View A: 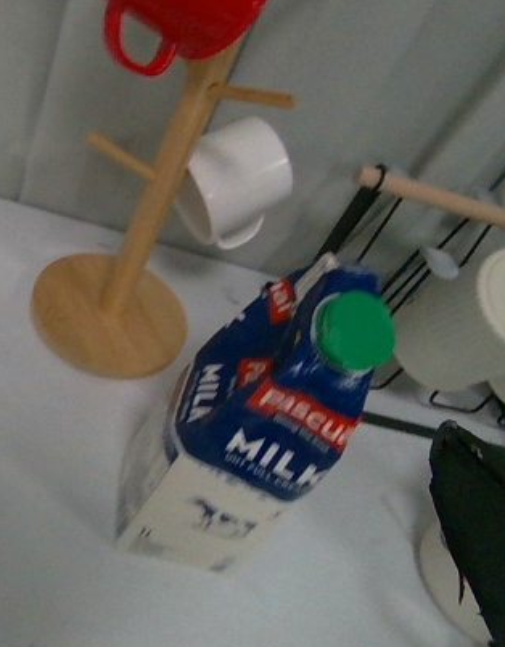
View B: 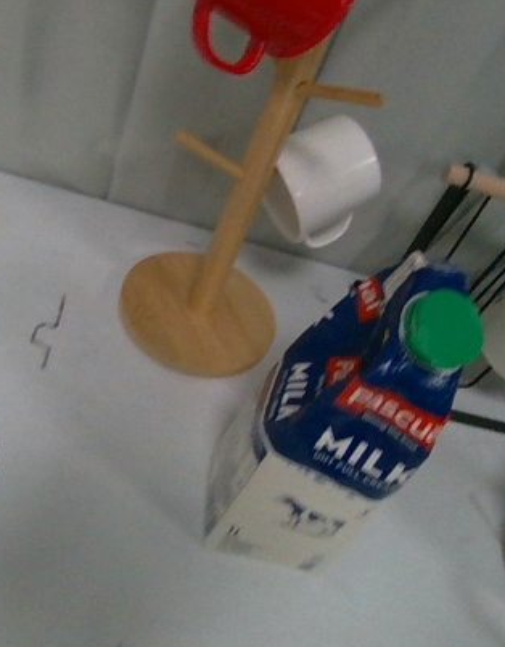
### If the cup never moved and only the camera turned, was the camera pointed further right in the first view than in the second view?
Yes.

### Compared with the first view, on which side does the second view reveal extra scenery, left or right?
Left.

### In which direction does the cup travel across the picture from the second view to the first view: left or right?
Left.

